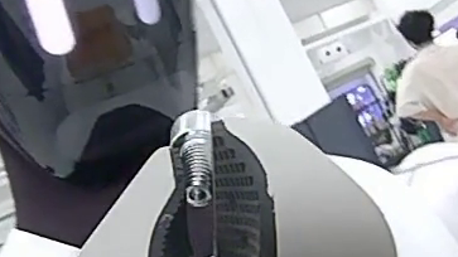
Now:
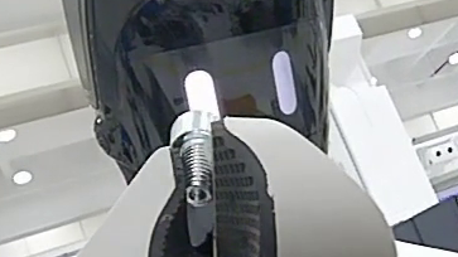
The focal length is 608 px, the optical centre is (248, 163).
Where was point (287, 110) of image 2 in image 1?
[148, 20]
